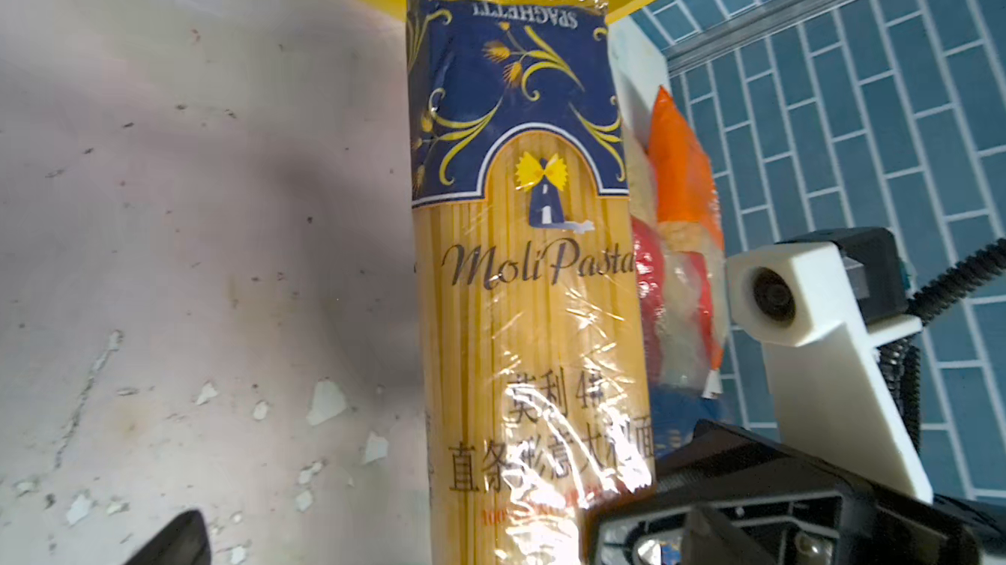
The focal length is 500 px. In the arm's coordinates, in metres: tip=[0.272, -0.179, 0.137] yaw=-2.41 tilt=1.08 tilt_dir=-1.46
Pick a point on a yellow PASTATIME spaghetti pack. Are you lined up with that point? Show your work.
Yellow PASTATIME spaghetti pack: pixel (539, 423)
Going straight down, the gripper lands at: (158, 486)
Offset right in the picture ≈ 0.060 m
Offset up in the picture ≈ 0.017 m
Picture right, in the arm's axes = (cos(yaw), sin(yaw)) = (cos(-2.41), sin(-2.41)) = (-0.744, -0.668)
Picture up, in the arm's axes = (-sin(yaw), cos(yaw)) = (0.668, -0.744)
Move = offset right × picture right + offset up × picture up = 0.060 × (-0.744, -0.668) + 0.017 × (0.668, -0.744) = (-0.033, -0.053) m
Target = tip + move = (0.272, -0.179) + (-0.033, -0.053) = (0.239, -0.232) m
Length of the move = √((-0.033)² + (-0.053)²) = 0.062 m
Lined up (within 0.02 m)? 0.062 ≥ 0.02, so no
